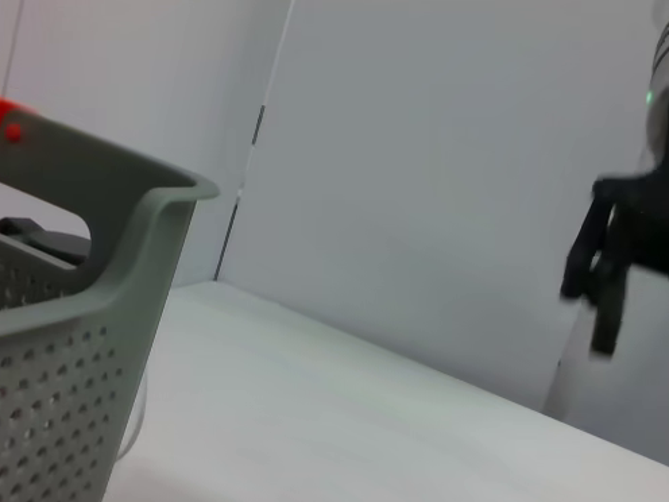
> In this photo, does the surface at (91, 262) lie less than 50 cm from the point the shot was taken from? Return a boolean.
true
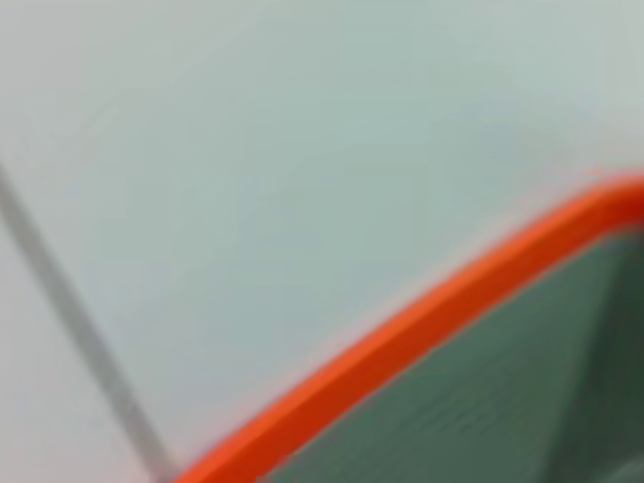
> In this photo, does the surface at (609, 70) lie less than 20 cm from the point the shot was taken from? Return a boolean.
false
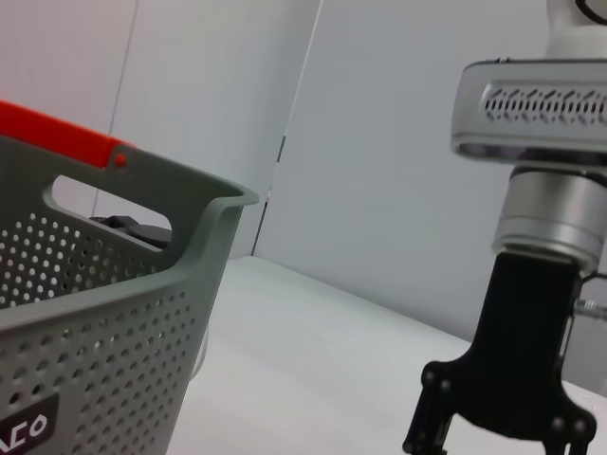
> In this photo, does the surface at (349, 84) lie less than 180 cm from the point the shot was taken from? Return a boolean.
true
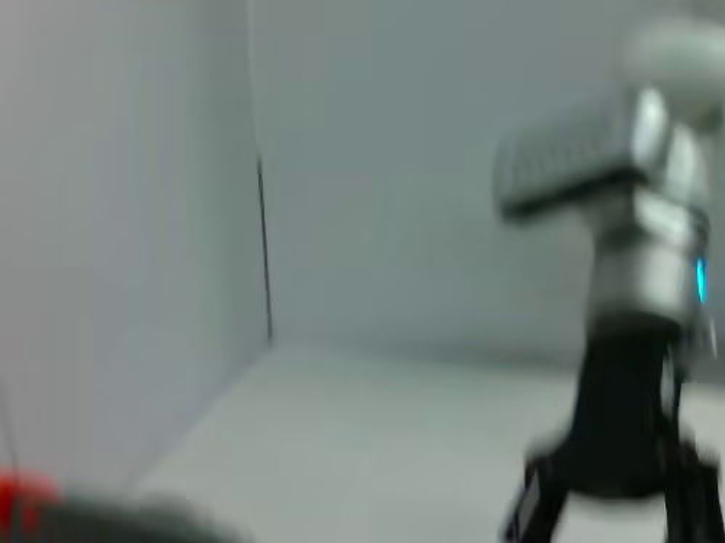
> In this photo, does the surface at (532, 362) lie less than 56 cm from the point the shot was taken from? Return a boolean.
false
